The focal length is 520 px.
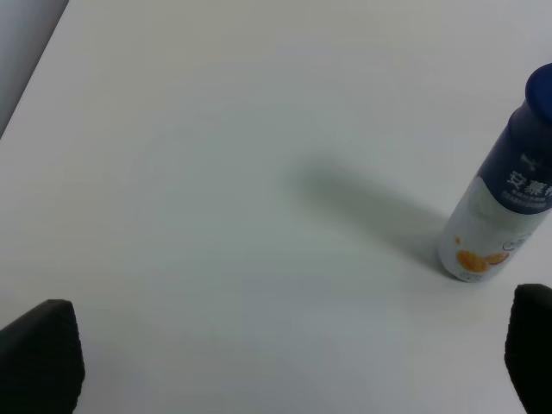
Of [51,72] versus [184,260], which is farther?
[51,72]

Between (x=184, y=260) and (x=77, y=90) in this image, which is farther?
(x=77, y=90)

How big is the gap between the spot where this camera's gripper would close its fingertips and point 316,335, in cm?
25.6

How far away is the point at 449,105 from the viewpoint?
19.11 inches

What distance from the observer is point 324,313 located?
1.233 feet

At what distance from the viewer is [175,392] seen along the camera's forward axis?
13.57 inches

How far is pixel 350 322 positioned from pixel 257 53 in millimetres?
282

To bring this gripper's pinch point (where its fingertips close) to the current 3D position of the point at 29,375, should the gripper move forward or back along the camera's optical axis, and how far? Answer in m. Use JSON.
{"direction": "back", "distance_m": 0.022}

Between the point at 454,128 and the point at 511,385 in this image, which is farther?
the point at 454,128

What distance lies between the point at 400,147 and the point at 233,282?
0.190 metres

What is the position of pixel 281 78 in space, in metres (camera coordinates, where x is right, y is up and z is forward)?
(0.003, 0.123, 0.499)

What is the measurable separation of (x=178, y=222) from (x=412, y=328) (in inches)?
7.57

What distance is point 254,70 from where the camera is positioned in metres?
0.503

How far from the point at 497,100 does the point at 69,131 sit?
1.263 feet

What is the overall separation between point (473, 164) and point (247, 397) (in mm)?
267

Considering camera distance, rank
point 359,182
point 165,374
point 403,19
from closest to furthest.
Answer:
point 165,374
point 359,182
point 403,19

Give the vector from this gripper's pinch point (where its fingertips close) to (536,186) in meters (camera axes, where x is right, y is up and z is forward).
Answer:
(0.137, 0.039, 0.170)

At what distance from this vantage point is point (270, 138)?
460mm

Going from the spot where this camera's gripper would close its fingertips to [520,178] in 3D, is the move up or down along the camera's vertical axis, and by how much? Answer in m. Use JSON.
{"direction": "up", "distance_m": 0.044}

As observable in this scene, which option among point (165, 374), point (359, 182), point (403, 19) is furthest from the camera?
point (403, 19)

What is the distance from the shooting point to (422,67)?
511mm

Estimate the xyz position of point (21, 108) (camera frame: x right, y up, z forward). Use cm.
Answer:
(-22.7, 8.8, 47.0)

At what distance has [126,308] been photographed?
0.374m

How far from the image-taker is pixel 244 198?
1.397 feet

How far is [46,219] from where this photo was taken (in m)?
0.411

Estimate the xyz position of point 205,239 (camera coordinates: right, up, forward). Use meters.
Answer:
(-0.056, -0.024, 0.405)

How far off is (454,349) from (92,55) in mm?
410
